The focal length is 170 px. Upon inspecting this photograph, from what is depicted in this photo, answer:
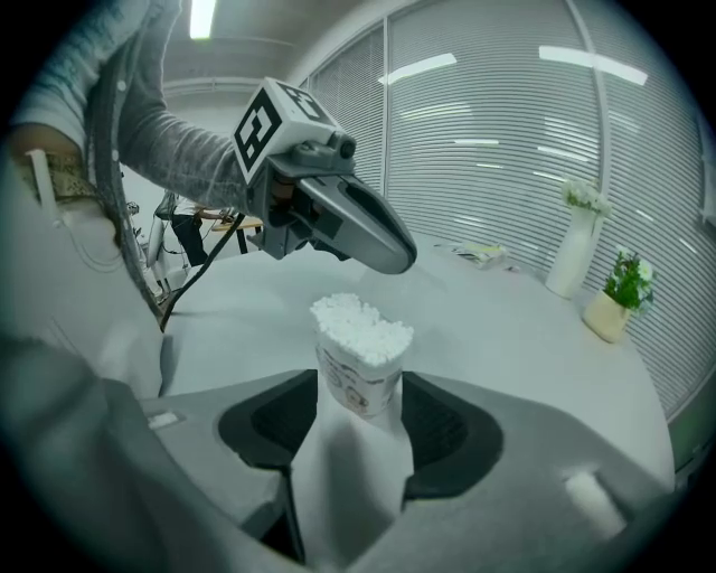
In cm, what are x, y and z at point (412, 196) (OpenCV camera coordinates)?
(29.6, -54.1, 90.6)

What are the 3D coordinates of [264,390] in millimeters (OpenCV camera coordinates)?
(-48, 50, 69)

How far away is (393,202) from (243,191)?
105.7 cm

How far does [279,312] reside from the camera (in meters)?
0.236

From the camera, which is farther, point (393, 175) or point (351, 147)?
point (393, 175)

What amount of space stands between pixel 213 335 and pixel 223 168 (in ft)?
0.664

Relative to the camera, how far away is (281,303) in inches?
10.12

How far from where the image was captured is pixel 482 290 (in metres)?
0.311

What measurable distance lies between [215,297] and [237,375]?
21.7cm

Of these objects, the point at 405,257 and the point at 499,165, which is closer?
the point at 405,257

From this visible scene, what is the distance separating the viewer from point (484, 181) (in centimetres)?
59.8

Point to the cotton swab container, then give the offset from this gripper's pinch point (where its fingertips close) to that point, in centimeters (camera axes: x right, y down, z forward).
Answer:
(359, 386), offset (0.6, 0.2, -2.0)

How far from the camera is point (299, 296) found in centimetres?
28.1

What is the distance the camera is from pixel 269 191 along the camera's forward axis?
4.31 inches

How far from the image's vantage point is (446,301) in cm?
27.0

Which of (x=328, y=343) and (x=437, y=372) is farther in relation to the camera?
(x=437, y=372)

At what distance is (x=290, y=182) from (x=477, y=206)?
87.3 centimetres

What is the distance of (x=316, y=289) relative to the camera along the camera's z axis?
0.304m
